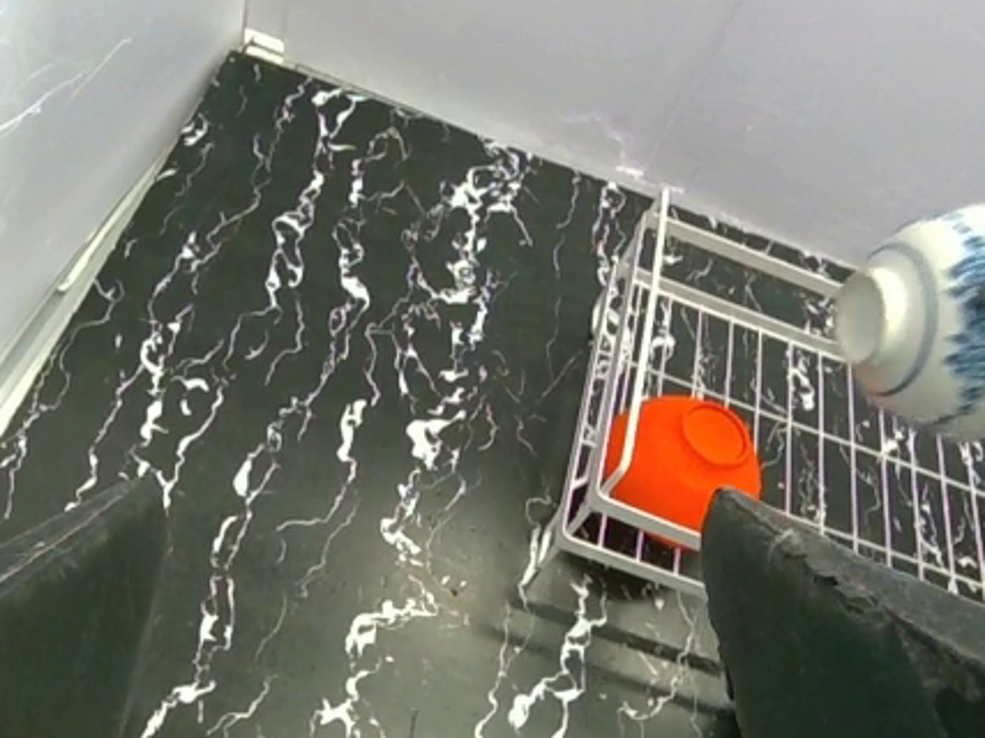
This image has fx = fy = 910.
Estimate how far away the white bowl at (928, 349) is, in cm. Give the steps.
Real size ≈ 10.3 cm
Opposite edges: (934, 430), (949, 214)
Size in the image = √((949 − 934)² + (430 − 214)²) = 217 px
Distance from the camera = focal length × real size / size in the image = 910 × 10.3 / 217 = 43.2 cm
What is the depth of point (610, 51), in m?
0.79
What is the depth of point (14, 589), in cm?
10.0
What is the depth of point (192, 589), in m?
0.53
